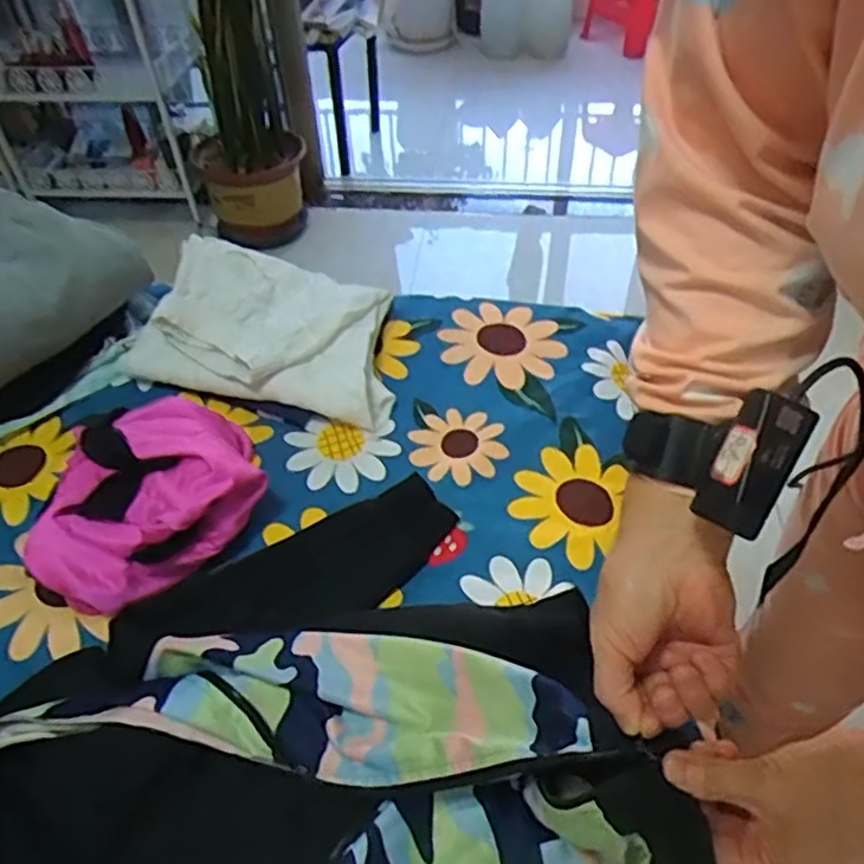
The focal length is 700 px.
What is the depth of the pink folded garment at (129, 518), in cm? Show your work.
Opposite edges: (204, 406), (84, 614)
Real size: about 23.8 cm
Size in the image = sqrt((204 - 84)^2 + (614 - 406)^2) = 240 px
Distance = focal length * real size / size in the image = 700 * 23.8 / 240 = 69.4 cm
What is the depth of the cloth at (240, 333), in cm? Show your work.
Opposite edges: (120, 359), (389, 419)
Real size: about 33.3 cm
Size in the image = sqrt((389 - 120)^2 + (419 - 359)^2) = 276 px
Distance = focal length * real size / size in the image = 700 * 33.3 / 276 = 84.5 cm
